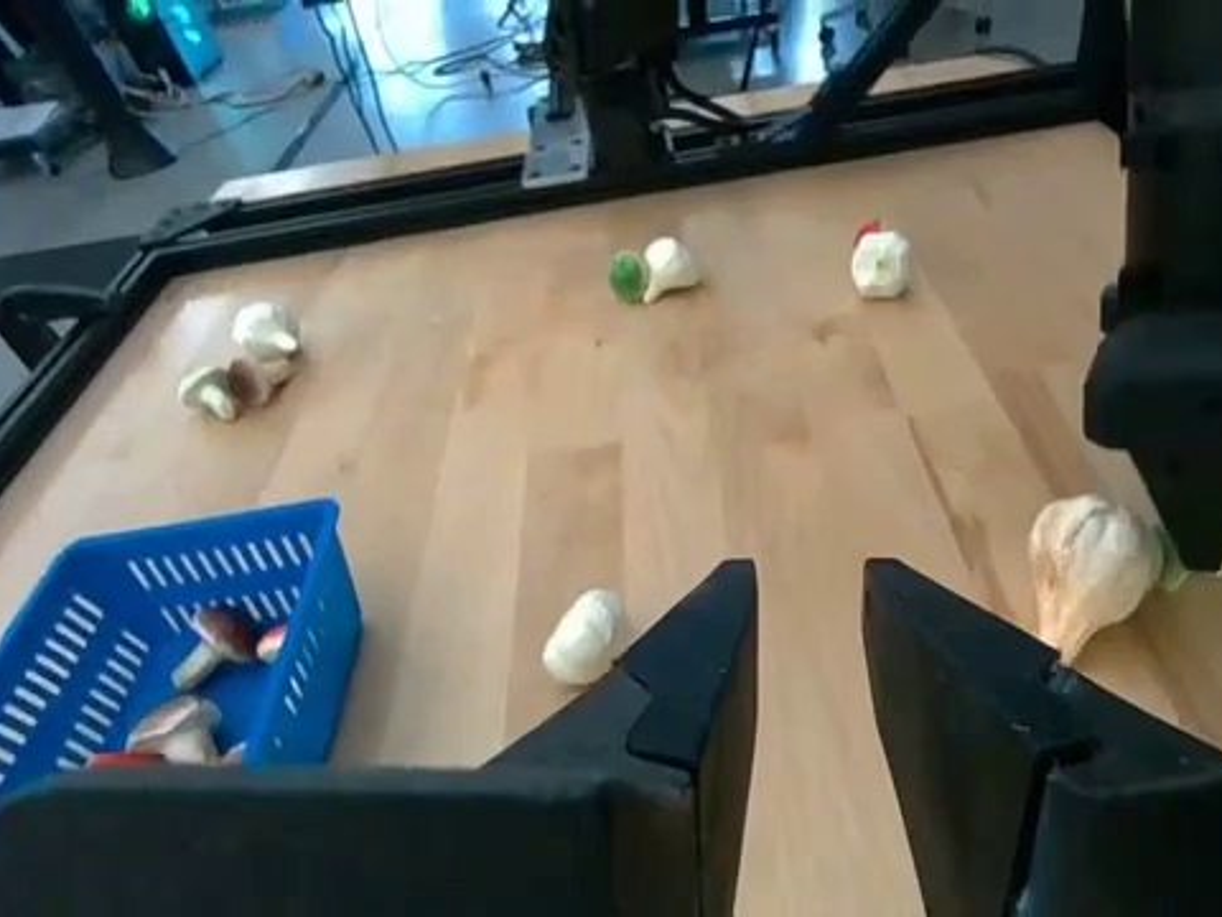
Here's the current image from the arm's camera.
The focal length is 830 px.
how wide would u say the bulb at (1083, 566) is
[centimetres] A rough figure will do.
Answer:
5 centimetres.
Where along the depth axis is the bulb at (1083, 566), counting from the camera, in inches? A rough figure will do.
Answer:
11 inches.
